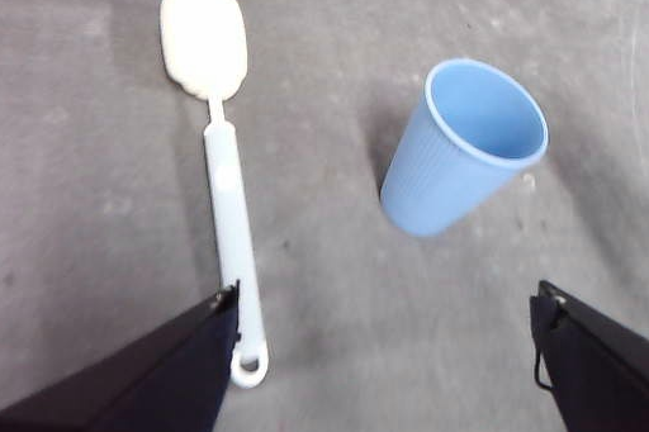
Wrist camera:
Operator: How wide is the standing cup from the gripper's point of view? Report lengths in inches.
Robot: 2.9 inches
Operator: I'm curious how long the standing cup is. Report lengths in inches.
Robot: 4.7 inches
